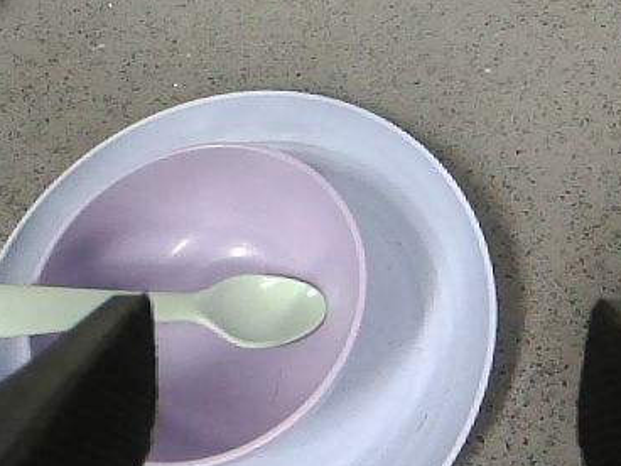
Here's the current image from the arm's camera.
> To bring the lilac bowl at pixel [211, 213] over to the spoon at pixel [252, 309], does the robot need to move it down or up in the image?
down
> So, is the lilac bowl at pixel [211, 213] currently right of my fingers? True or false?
False.
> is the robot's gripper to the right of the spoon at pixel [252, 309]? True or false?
True.
